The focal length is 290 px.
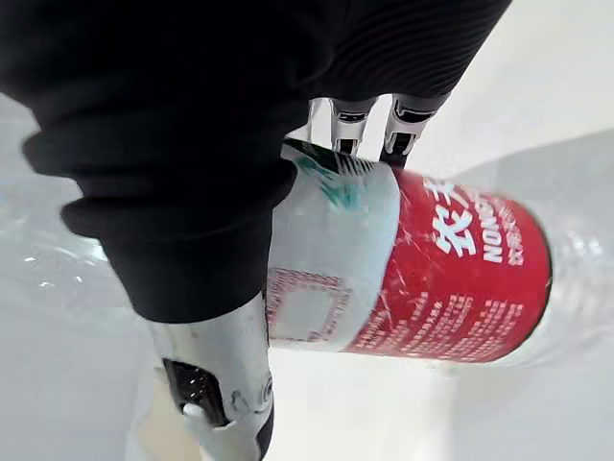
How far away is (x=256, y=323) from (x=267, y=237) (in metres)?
0.021

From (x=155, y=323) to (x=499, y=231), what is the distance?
104 millimetres

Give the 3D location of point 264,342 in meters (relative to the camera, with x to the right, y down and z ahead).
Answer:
(-0.009, 0.025, 0.073)

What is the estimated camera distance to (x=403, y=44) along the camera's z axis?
65 mm

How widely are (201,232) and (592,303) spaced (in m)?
0.137

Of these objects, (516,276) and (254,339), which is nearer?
(254,339)

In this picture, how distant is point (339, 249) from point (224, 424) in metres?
0.051

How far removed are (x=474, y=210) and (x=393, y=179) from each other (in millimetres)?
31

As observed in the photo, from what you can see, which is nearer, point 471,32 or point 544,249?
point 471,32

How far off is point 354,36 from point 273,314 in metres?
0.071

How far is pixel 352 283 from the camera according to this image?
82 mm

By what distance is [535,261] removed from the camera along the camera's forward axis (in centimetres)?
9.6

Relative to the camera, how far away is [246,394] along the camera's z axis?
7.0 cm

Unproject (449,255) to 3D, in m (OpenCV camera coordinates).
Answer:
(0.047, 0.004, 0.090)

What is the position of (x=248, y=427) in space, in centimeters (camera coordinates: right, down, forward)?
(-1.3, 4.7, 7.3)

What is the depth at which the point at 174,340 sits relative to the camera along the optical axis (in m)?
0.062

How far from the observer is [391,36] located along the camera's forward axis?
0.062m

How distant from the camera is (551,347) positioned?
107 mm

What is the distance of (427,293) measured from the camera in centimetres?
9.0

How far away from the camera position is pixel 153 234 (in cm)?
5.1

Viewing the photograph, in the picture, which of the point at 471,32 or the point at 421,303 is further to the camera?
the point at 421,303
